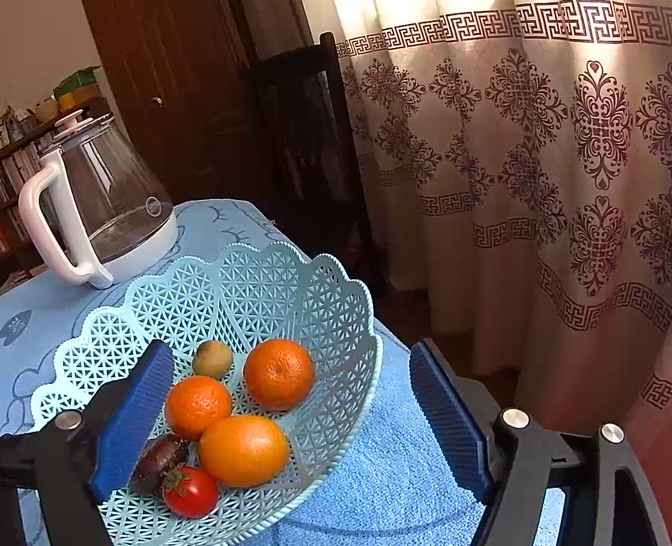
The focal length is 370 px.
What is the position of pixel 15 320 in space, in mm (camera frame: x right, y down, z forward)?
(-431, 75, 360)

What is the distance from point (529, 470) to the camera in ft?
0.196

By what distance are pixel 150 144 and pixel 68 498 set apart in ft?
6.685

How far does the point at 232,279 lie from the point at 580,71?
42.1cm

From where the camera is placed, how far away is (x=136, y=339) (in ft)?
0.800

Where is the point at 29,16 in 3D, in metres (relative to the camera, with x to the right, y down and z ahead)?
(-1.589, -1.360, 1.070)

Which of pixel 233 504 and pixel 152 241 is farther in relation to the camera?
pixel 152 241

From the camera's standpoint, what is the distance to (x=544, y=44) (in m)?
0.353

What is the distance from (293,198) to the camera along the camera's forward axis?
4.528 ft

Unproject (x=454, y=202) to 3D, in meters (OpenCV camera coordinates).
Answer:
(0.281, -0.159, 0.823)

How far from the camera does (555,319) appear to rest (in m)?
0.531

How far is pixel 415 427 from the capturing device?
0.569ft

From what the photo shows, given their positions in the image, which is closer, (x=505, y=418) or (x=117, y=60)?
(x=505, y=418)

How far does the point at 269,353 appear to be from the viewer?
19.3 centimetres

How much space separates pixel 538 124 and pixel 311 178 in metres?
0.926

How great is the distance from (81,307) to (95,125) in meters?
0.210

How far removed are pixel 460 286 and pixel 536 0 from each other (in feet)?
2.357

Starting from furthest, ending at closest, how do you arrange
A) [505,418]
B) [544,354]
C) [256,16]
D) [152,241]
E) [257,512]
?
[256,16]
[544,354]
[152,241]
[257,512]
[505,418]

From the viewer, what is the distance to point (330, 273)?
0.720 ft

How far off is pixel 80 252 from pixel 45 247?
0.049m

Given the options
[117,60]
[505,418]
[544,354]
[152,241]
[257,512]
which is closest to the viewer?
[505,418]

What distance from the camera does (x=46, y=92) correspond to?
1.302m

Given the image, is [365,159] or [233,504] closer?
[233,504]
